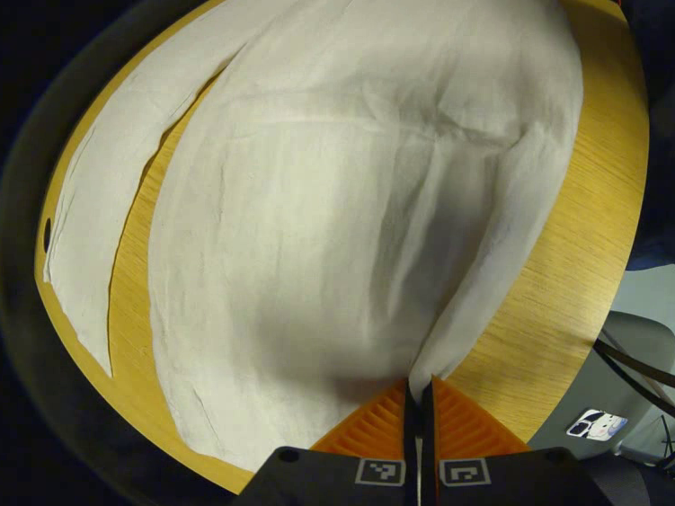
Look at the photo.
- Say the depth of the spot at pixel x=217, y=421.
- 16.1 cm
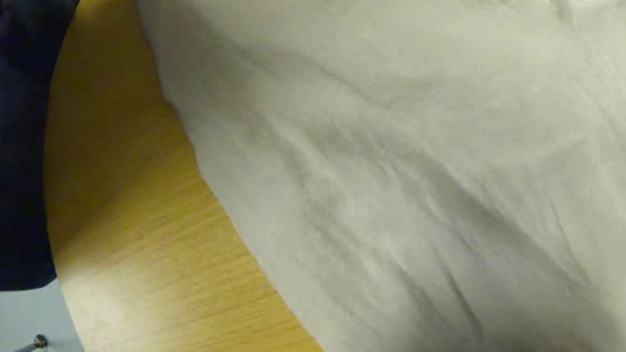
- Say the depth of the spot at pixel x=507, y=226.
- 13.7 cm
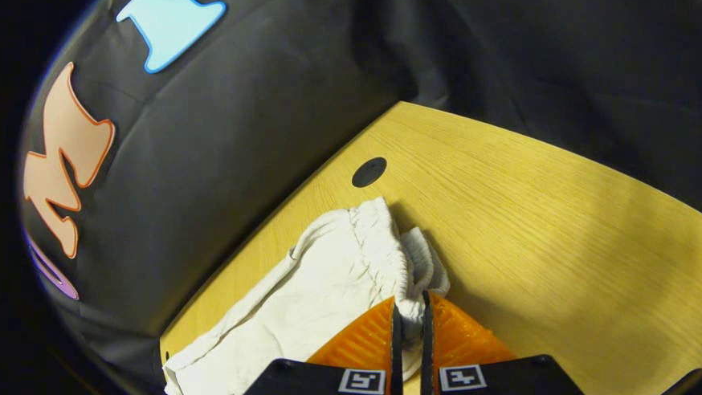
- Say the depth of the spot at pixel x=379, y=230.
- 19.9 cm
